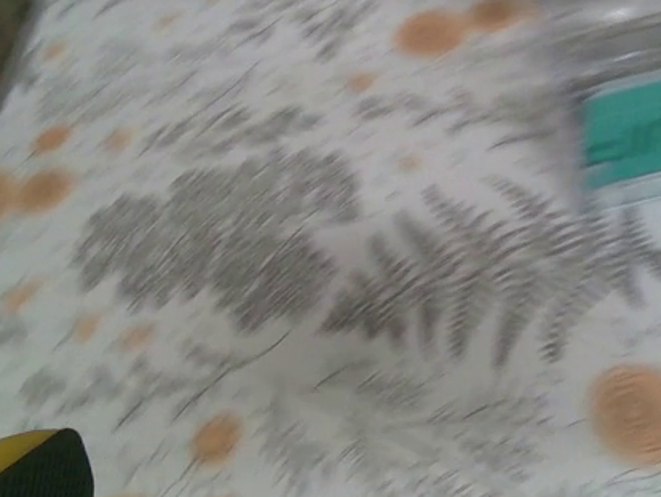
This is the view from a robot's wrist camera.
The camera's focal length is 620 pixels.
How far do the arm's fingertips sit from the tray near (x=660, y=27) in centimetres?
The distance separating the tray near (x=660, y=27) from the fingertips is 32.7 cm.
